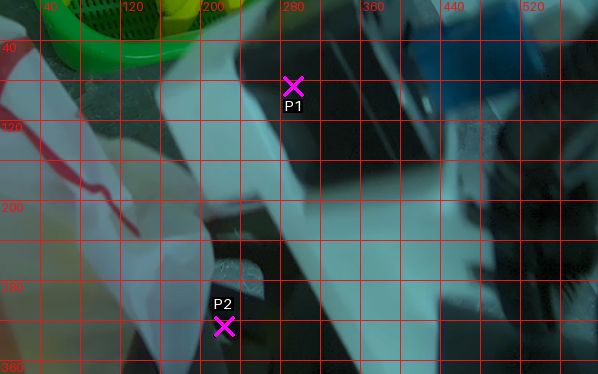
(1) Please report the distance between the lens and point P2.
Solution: 16.2 cm
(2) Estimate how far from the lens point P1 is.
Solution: 8.0 cm
